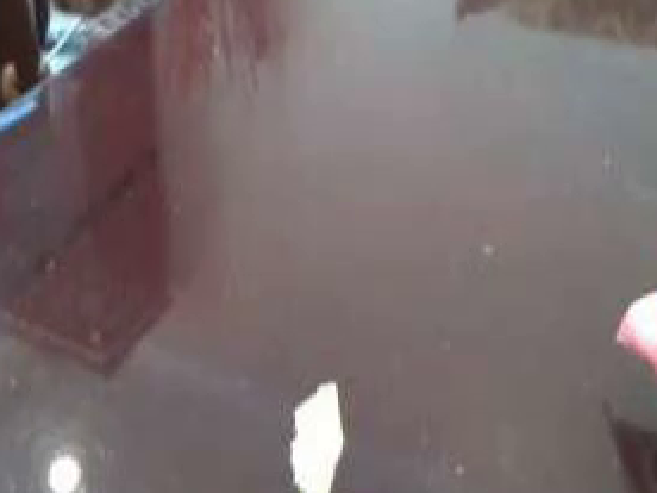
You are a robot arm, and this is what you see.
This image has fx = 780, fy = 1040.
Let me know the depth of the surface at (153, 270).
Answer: 29.5 centimeters
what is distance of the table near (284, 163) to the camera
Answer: 35.7 centimeters
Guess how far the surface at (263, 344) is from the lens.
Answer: 26.7 centimeters
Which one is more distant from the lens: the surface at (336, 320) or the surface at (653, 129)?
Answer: the surface at (653, 129)
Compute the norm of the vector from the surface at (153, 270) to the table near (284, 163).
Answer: 8.5 centimeters
